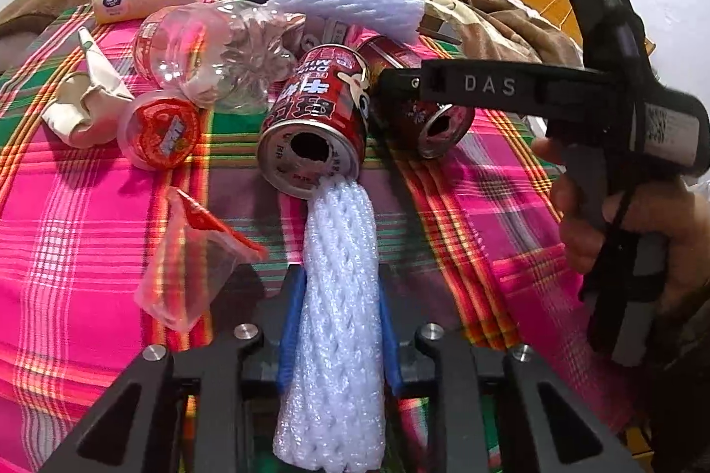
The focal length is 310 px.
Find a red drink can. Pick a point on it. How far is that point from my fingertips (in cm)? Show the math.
Where the fingertips would meet: at (341, 274), depth ≈ 13.1 cm
Red drink can: at (317, 119), depth ≈ 12.4 cm
Forward = object depth - fingertip depth = 12.4 - 13.1 = -0.7 cm
Right of the fingertips ≈ -1.0 cm
Down from the fingertips ≈ -6.6 cm
Distance = √(forward² + right² + down²) = √((-0.7)² + (-1.0)² + (-6.6)²) = 6.7 cm
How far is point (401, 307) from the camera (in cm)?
9.0
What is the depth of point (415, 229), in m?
0.16
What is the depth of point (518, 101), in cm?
9.7
